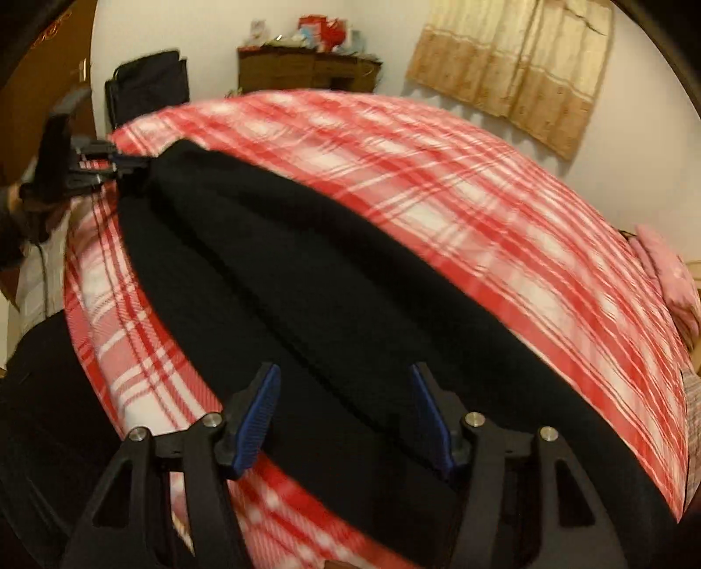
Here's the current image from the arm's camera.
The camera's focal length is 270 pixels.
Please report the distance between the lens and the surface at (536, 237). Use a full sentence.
From the lens, the surface at (536, 237) is about 319 millimetres away.
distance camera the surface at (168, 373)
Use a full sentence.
The photo places the surface at (168, 373) at a depth of 143 millimetres.
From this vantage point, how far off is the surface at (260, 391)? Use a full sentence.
The surface at (260, 391) has a depth from the camera of 93 millimetres.
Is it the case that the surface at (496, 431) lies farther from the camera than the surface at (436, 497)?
no
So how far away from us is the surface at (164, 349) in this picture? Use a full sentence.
The distance between the camera and the surface at (164, 349) comes out to 151 millimetres.
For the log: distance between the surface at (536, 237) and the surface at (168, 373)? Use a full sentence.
A straight line from the surface at (536, 237) to the surface at (168, 373) would be 465 millimetres long.
